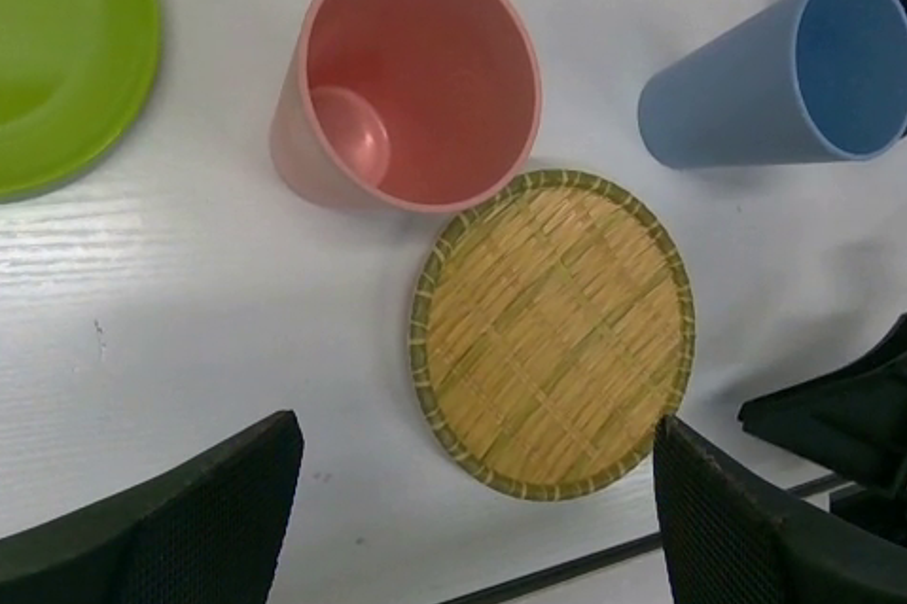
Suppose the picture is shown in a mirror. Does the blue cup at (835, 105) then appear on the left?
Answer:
yes
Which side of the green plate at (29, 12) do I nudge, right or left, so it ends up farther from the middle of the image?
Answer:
right
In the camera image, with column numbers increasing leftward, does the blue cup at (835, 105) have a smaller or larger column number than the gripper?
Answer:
smaller
